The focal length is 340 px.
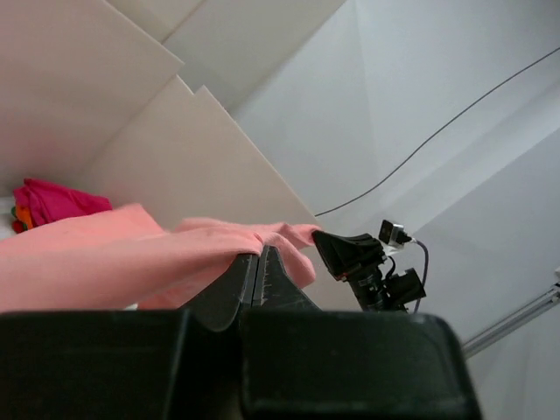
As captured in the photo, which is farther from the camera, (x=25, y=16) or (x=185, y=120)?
(x=185, y=120)

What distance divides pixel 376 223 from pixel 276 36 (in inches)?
34.60

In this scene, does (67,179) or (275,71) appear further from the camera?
(275,71)

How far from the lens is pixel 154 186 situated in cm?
97.9

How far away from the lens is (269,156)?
5.258 feet

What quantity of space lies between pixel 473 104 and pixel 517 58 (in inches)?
9.06

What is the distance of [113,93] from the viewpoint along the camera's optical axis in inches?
32.07

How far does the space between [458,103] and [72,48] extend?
1394 mm

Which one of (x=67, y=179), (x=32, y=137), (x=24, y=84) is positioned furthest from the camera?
(x=67, y=179)

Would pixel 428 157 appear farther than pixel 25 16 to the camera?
Yes

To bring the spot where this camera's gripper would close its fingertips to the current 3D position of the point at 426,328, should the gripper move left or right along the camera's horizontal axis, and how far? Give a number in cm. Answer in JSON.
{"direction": "right", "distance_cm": 2.0}

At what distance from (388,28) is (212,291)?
165.0 cm

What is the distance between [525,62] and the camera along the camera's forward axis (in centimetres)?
135.1

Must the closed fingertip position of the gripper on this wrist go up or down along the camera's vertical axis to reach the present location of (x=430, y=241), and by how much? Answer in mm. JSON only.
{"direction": "down", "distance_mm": 63}

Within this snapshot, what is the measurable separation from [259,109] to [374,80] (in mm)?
521

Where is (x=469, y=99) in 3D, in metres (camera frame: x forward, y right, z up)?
(1.405, 0.809, 0.471)

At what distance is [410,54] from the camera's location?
1.43 metres

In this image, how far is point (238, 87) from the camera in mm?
1447

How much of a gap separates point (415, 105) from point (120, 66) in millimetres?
1178

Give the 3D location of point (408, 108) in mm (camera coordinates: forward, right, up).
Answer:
(1457, 575, 449)

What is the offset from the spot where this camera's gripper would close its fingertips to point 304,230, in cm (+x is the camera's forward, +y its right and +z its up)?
(46.5, 6.0, -1.4)

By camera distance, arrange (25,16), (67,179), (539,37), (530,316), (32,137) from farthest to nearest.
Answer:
(539,37), (67,179), (530,316), (32,137), (25,16)

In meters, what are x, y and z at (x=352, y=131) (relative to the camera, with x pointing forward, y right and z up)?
(1.516, 0.348, 0.361)

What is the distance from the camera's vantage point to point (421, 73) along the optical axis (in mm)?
1433

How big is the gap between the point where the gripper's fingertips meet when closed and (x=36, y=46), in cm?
66.6

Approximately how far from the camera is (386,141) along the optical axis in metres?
1.49

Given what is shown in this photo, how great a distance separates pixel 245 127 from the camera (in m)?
1.61
